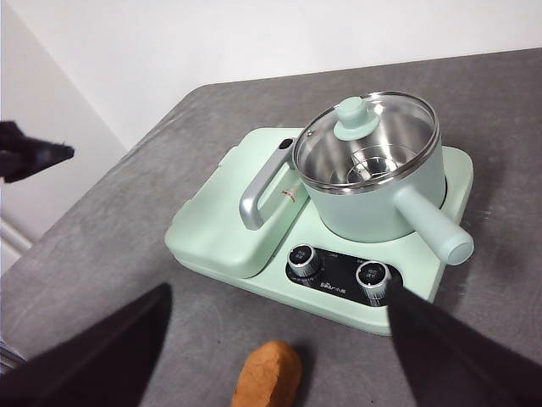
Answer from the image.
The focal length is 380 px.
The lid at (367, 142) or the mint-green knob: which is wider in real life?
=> the lid
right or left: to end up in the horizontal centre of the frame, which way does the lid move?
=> left
